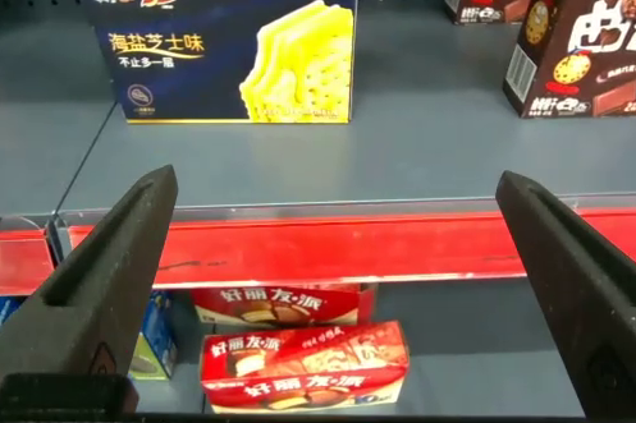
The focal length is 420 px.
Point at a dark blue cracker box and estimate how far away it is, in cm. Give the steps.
Pixel: (228, 41)
Edge pixels: (99, 44), (355, 44)
Size in the image = 355 - 99 = 256 px
Actual size: about 15.7 cm
Depth = focal length * actual size / size in the image = 420 * 15.7 / 256 = 25.8 cm
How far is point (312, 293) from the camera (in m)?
0.56
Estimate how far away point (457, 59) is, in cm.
35.5
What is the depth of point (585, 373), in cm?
8.4
